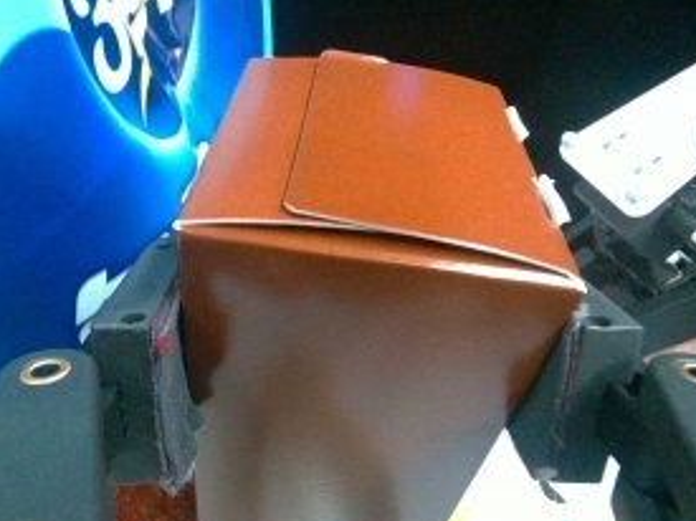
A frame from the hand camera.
[request] What depth does the camera see the spot at pixel x=575, y=360 at?
[reply] ~8 cm
[request] What depth does the camera see the spot at pixel x=396, y=314 at?
[reply] ~8 cm
[request] What depth does the camera see the spot at pixel x=155, y=26 at?
[reply] ~12 cm
[request] What depth does the camera see the spot at pixel x=474, y=223 at?
[reply] ~8 cm
